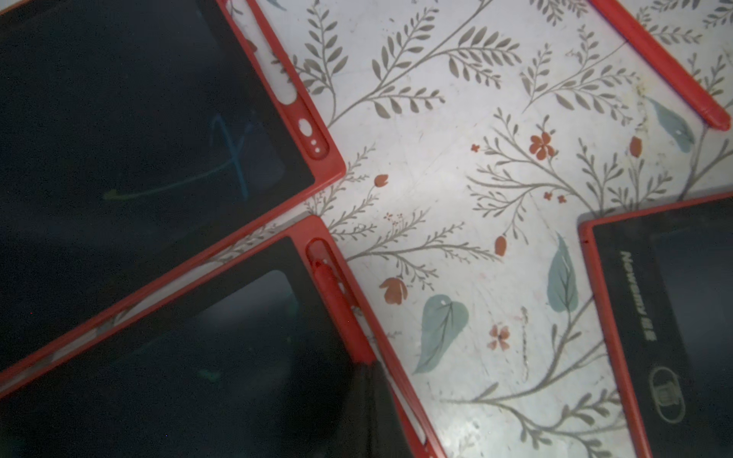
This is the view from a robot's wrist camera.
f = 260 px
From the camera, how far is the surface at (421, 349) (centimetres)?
10.9
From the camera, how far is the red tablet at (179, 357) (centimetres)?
10.2
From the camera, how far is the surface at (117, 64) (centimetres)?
11.7
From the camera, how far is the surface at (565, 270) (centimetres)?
11.6
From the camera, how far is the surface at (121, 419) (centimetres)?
9.9
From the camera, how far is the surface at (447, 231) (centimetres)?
11.6
